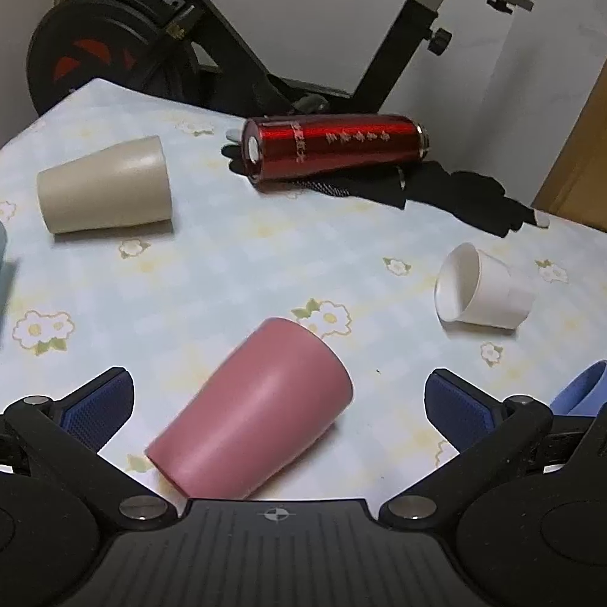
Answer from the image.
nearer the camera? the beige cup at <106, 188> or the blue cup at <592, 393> blue cup
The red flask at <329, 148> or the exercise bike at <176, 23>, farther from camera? exercise bike
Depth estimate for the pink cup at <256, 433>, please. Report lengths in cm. 21
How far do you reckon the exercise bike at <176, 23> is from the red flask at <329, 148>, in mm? 565
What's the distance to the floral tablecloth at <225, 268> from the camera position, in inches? 14
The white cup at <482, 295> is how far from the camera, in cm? 32
